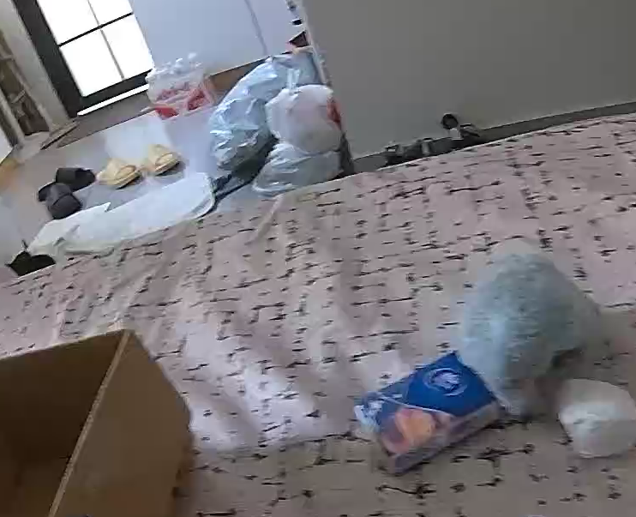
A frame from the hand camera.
[INFO] the spot at (315, 57) distance from viewpoint: 1.736m
[INFO] the spot at (90, 380) depth value: 0.387m
[INFO] the spot at (181, 369) camera depth: 0.504m
[INFO] the spot at (318, 115) vs the spot at (464, 445) farther: the spot at (318, 115)
